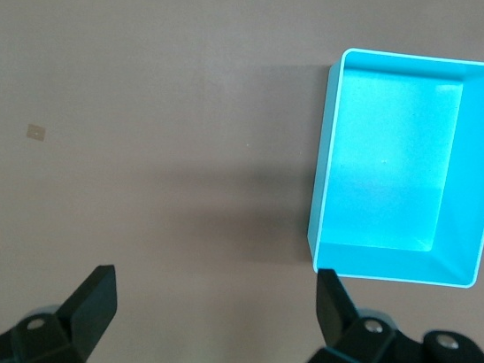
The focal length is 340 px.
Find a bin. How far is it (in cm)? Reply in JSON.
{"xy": [398, 158], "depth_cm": 56.0}
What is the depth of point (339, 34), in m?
0.533
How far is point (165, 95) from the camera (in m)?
0.548
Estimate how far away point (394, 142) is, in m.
0.556
